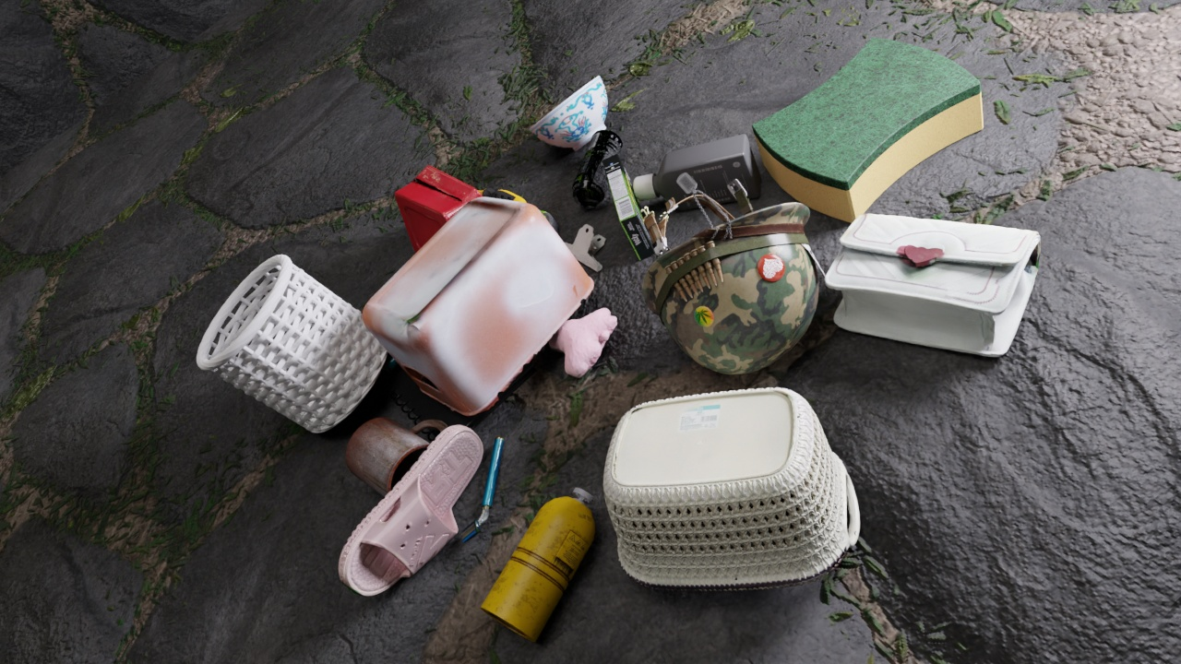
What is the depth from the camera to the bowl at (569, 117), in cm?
139.7
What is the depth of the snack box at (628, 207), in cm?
122.7
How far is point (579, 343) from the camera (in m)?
1.091
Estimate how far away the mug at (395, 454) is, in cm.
109.5
